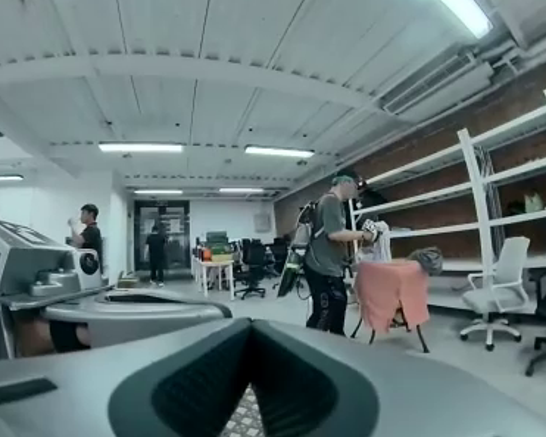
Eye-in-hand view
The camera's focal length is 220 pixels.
Point (336, 30) closer than point (311, 164)? True or false? -> True.
Point (133, 74) closer than point (359, 121)? True or false? -> True.
Point (184, 31) closer than point (283, 174)? True or false? -> True.
